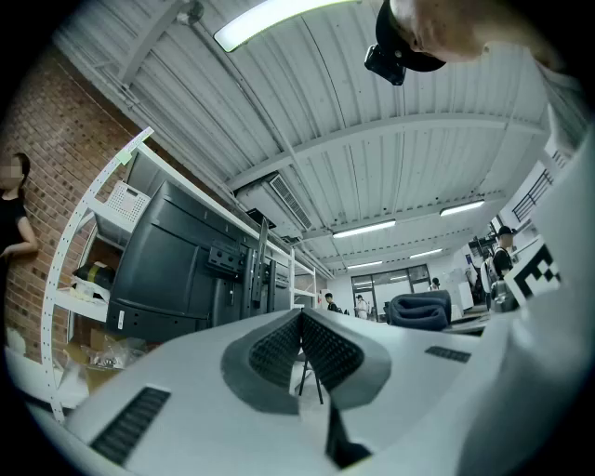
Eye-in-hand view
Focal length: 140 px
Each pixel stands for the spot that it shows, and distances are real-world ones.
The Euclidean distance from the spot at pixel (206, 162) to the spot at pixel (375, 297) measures 6.0 meters.
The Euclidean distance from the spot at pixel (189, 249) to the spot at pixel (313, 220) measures 2.5 meters.
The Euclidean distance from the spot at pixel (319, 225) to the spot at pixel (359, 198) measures 1.1 meters.
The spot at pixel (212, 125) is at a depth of 1.2 meters.
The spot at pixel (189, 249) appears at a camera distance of 0.6 meters.
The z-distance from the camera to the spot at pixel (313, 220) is 2.9 meters.
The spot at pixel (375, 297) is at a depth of 4.6 meters.
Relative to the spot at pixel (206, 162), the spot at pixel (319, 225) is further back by 1.4 meters.
